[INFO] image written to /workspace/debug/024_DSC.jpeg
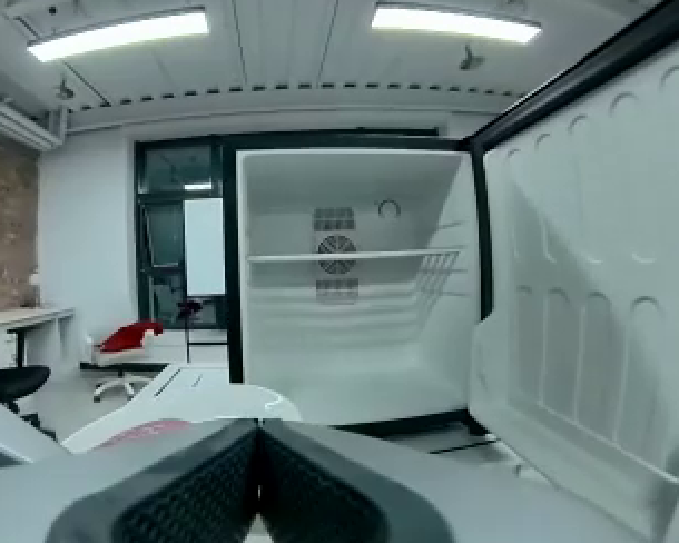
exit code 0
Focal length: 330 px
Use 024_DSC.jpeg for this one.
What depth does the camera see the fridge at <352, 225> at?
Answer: About 706 millimeters
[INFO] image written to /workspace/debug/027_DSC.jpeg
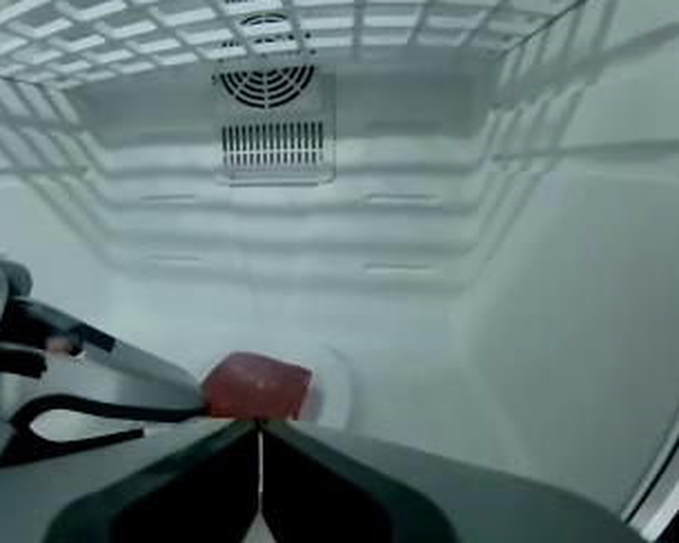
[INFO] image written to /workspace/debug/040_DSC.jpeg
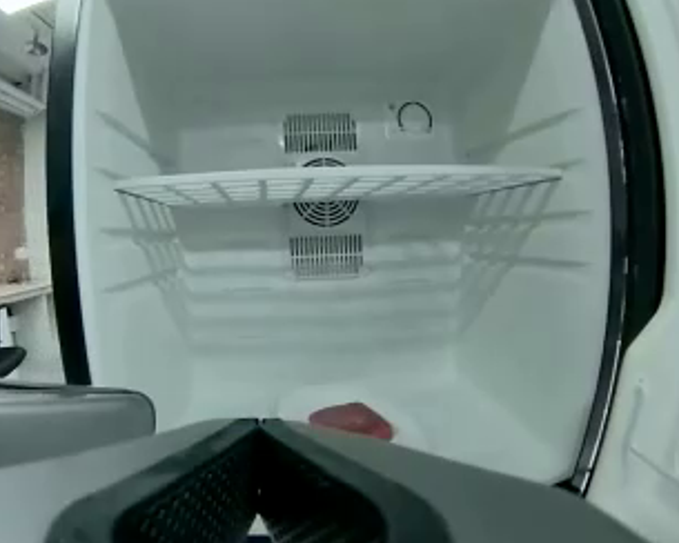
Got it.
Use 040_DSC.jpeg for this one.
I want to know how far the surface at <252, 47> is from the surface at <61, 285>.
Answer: About 263 millimeters
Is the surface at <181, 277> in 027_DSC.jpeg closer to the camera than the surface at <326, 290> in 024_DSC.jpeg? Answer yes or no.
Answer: Yes
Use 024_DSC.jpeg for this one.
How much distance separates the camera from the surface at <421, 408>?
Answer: About 538 millimeters
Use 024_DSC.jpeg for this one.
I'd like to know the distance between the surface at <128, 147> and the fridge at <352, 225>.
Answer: About 3483 millimeters
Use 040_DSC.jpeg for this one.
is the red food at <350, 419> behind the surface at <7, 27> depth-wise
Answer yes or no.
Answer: No
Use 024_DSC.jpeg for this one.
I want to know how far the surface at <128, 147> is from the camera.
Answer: About 3016 millimeters
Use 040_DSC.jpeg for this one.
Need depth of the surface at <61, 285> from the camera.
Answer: About 161 millimeters
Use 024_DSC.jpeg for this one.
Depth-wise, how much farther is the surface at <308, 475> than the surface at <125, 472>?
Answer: About 21 millimeters
